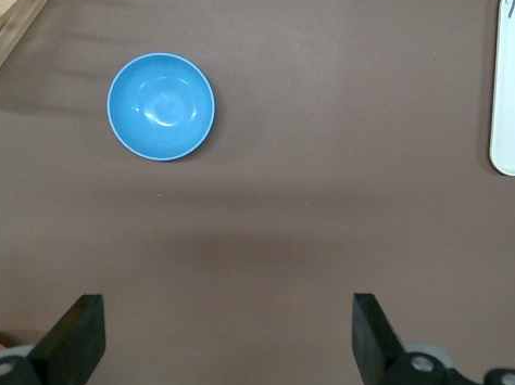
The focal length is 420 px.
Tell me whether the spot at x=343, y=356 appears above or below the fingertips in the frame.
below
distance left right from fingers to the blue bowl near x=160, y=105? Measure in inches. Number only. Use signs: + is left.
+4.7
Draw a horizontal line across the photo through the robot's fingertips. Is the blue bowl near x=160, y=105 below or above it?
above
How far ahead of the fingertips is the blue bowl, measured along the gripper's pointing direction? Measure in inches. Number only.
16.1
